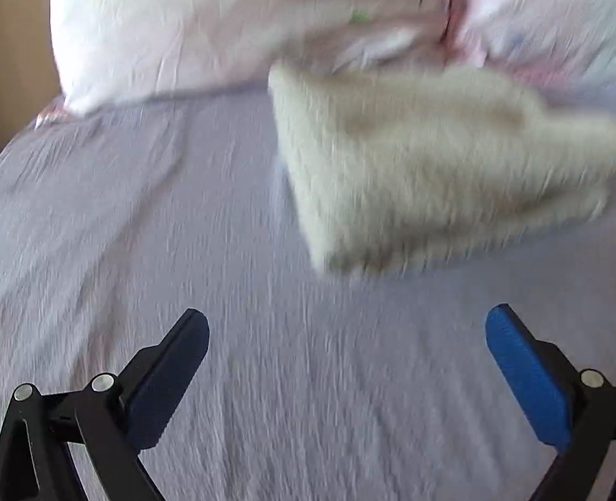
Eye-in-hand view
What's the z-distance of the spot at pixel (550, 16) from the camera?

11.1 in

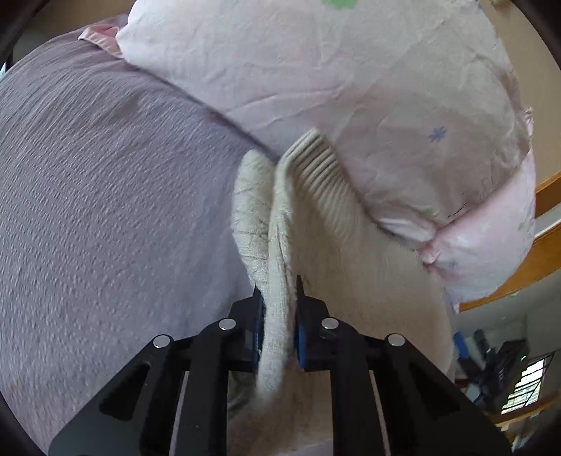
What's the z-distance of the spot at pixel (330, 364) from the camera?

2.6 in

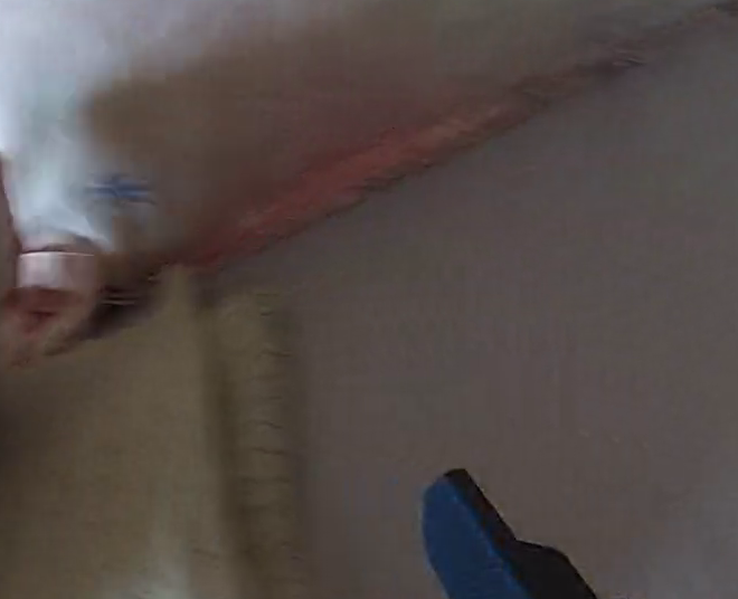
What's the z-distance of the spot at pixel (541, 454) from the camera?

7.5 in

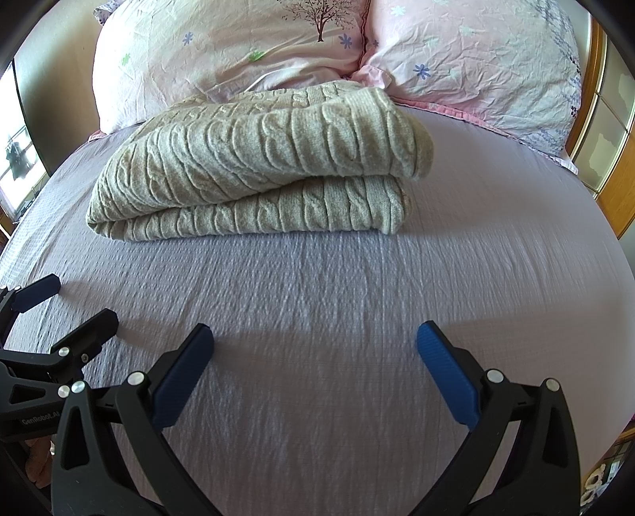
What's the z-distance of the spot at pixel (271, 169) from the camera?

4.5 in

